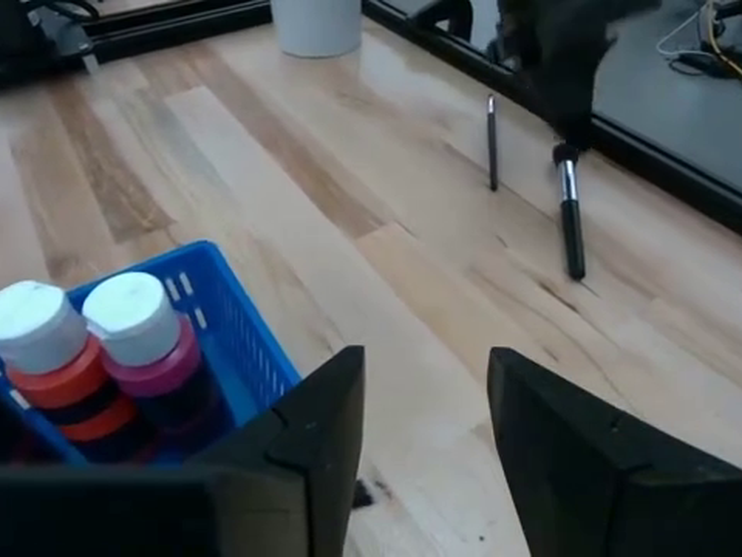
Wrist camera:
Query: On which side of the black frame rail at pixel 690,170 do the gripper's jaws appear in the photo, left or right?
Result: left
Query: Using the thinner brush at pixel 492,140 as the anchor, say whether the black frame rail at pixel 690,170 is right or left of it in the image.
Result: right
